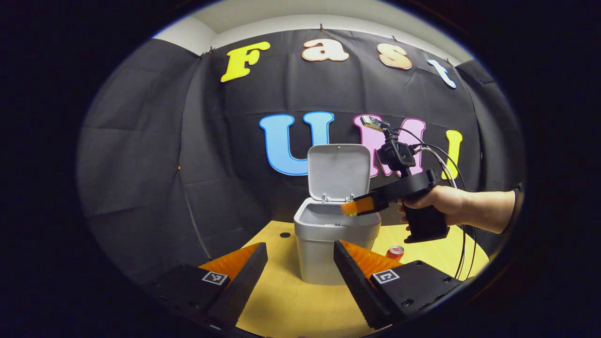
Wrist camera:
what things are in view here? a bin with its lid open, a red can, a hand holding a gripper device, colourful letters, a black curtain
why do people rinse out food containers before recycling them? rinsing gets rid of leftover food that could smell, attract bugs or spoil the other recycling.
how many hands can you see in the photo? just one
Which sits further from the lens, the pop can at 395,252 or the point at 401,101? The point at 401,101.
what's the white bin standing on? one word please table
